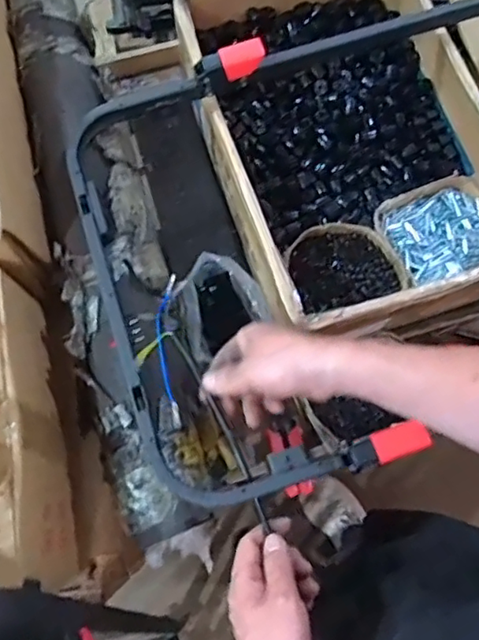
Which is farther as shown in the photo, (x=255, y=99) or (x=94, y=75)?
(x=255, y=99)

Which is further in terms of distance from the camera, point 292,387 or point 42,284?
point 42,284

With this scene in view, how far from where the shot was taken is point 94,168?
0.699 meters

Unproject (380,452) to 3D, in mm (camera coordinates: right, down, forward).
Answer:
(132, 124, 564)

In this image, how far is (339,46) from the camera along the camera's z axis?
87.7 cm

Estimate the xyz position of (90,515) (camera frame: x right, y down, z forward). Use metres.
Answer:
(-0.201, 0.260, 0.786)

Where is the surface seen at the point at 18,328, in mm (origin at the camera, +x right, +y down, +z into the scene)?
(-246, 9, 631)

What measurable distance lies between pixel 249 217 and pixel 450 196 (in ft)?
1.068

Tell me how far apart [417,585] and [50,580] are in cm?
37.5

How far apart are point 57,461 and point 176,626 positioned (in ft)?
2.684

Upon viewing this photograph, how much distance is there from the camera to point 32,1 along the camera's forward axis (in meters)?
0.771

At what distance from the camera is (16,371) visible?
0.601 m

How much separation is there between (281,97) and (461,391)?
1.835 feet

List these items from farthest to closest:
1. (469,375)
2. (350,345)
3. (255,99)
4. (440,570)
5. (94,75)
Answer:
(255,99)
(94,75)
(440,570)
(350,345)
(469,375)

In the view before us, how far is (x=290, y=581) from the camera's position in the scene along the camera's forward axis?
1.804 feet

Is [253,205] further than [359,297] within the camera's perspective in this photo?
No

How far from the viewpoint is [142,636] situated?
124.5 centimetres

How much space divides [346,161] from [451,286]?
27.5 cm

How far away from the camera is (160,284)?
699 millimetres

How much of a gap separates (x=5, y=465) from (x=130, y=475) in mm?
130

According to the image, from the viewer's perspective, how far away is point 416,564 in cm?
68.2

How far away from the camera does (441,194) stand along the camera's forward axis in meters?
0.854

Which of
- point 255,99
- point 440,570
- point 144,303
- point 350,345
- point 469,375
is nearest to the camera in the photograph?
point 469,375
